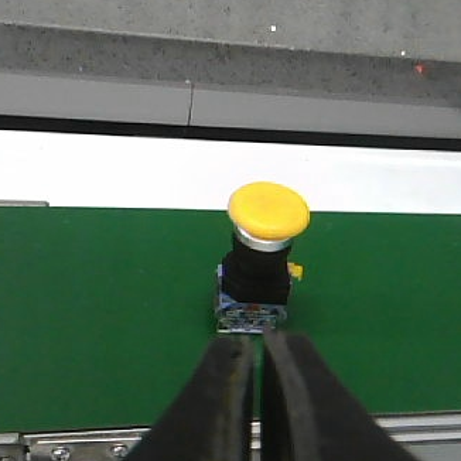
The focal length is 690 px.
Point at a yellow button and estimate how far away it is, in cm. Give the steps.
Position in the image: (267, 209)
Edges: (228, 211), (308, 211)
Size in the image = 308 - 228 = 80 px
True size ≈ 3.7 cm
Distance = focal length * true size / size in the image = 690 * 3.7 / 80 = 31.9 cm
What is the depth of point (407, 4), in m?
0.665
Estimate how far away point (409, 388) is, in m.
0.341
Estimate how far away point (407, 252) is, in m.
0.422
